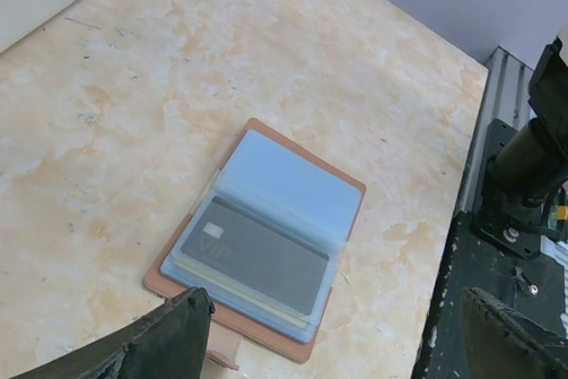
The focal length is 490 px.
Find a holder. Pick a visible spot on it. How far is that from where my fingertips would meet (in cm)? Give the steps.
Where the fingertips would meet: at (333, 300), depth ≈ 14.9 cm
Holder: at (298, 186), depth ≈ 34.6 cm
Forward = object depth − fingertip depth = 34.6 − 14.9 = 19.7 cm
Right of the fingertips ≈ -2.4 cm
Down from the fingertips ≈ -5.5 cm
Distance = √(forward² + right² + down²) = √(19.7² + (-2.4)² + (-5.5)²) = 20.6 cm
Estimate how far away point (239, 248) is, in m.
0.30
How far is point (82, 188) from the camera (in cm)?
28.8
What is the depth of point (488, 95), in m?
0.61
